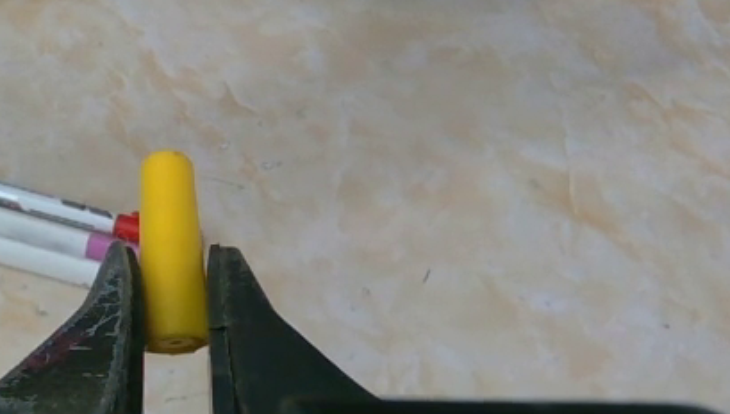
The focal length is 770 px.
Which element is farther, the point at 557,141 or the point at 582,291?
the point at 557,141

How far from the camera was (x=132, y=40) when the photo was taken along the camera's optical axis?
40.3 centimetres

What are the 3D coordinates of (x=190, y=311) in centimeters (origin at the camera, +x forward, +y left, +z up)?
(12.4, 2.9, -1.7)

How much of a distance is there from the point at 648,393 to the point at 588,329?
0.114ft

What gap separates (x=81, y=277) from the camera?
32.2cm

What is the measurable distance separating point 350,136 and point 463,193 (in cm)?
6.2

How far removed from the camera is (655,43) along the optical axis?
0.488 meters

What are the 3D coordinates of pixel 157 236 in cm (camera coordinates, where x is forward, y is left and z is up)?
(13.3, 3.6, -0.5)

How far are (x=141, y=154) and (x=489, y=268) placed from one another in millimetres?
175

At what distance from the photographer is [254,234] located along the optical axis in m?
0.361

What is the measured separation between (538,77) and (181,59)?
199 mm

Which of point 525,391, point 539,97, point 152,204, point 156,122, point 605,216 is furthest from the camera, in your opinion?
point 539,97

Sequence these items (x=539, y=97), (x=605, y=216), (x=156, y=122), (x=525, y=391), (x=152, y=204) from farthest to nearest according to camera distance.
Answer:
1. (x=539, y=97)
2. (x=605, y=216)
3. (x=156, y=122)
4. (x=525, y=391)
5. (x=152, y=204)

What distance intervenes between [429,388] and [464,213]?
9.2 cm

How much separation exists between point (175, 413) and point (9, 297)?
0.088 meters

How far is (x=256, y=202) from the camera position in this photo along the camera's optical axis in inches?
14.56

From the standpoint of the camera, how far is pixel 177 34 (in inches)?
16.23

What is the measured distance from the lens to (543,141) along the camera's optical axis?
0.429 meters

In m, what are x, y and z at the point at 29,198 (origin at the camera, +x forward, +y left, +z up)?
(0.331, 0.152, 0.003)

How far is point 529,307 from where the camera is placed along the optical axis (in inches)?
14.78

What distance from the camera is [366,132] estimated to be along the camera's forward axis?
40.6cm

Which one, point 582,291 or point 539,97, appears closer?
point 582,291

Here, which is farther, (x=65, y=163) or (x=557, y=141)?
(x=557, y=141)
